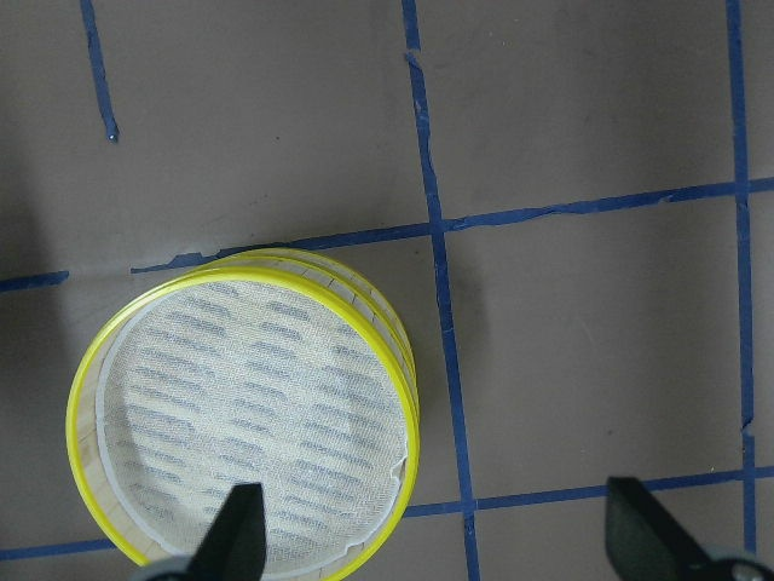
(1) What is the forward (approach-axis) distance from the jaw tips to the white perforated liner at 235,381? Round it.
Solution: 22 cm ahead.
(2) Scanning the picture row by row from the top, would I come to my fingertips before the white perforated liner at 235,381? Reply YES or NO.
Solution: NO.
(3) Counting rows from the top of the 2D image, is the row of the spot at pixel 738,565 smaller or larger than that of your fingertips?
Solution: The row number is larger for the spot at pixel 738,565.
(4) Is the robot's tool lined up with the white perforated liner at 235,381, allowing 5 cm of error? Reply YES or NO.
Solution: NO
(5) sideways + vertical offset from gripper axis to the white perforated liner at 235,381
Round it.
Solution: Shift 12 cm to the left and 3 cm down.
